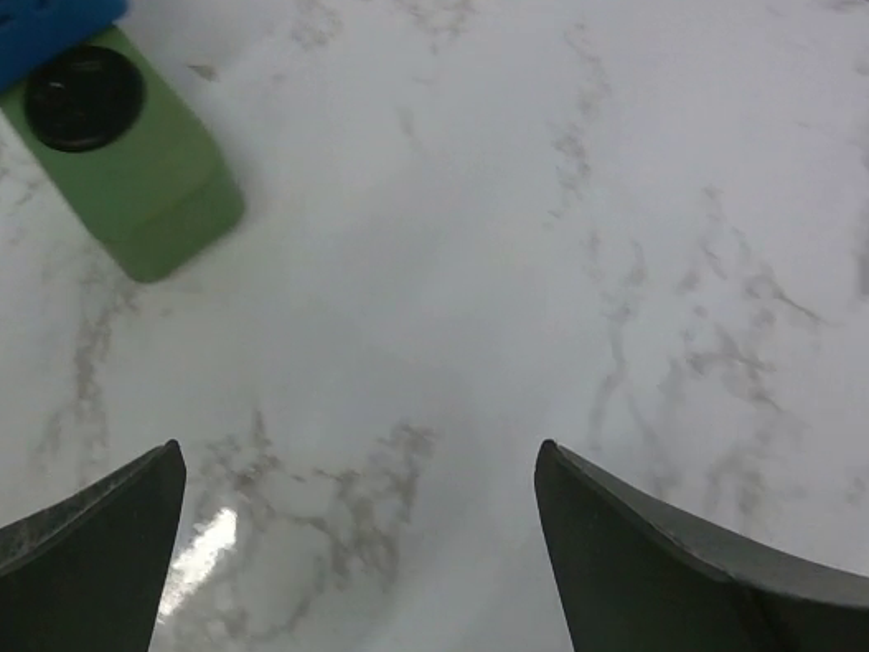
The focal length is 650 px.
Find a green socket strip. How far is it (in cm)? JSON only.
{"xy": [132, 160], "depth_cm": 18.6}
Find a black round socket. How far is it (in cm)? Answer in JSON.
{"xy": [84, 98], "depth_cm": 19.1}
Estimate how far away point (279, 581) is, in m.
0.181
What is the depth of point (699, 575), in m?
0.078
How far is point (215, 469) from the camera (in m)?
0.191
